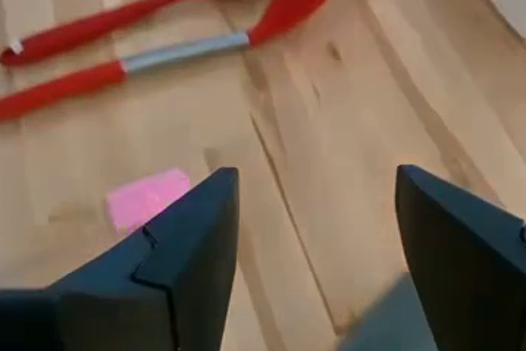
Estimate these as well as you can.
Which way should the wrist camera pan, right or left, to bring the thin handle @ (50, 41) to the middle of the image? left
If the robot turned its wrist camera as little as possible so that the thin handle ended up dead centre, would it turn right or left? left
